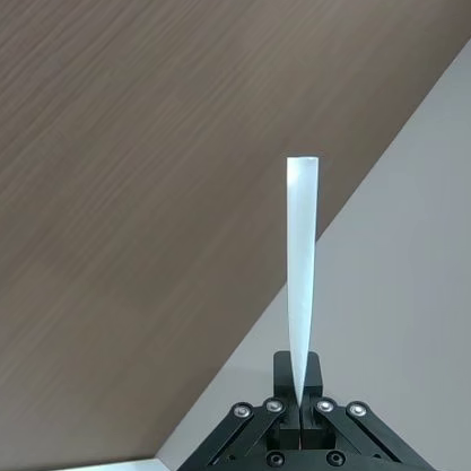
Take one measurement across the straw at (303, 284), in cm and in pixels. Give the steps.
Actual size ≈ 8.0 cm
Edges: (303, 157), (303, 386)
Size in pixels = 386 - 157 = 229 px
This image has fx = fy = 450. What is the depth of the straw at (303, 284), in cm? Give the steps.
Distance from the camera = focal length × actual size / size in pixels = 450 × 8.0 / 229 = 15.7 cm
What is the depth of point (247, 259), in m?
0.59
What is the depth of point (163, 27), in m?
0.29
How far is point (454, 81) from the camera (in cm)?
67.9
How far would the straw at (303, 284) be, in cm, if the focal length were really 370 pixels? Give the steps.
Distance from the camera = focal length × actual size / size in pixels = 370 × 8.0 / 229 = 12.9 cm
